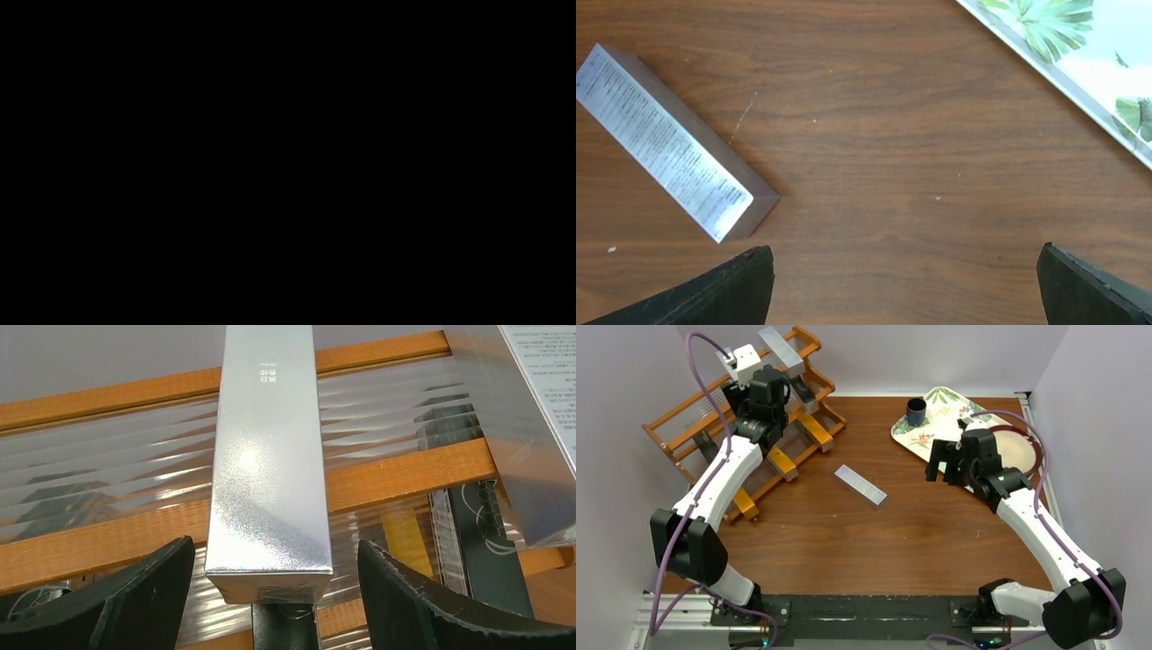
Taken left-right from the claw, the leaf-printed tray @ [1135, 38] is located 14.1 cm to the right.
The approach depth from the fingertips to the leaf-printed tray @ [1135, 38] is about 17.5 cm.
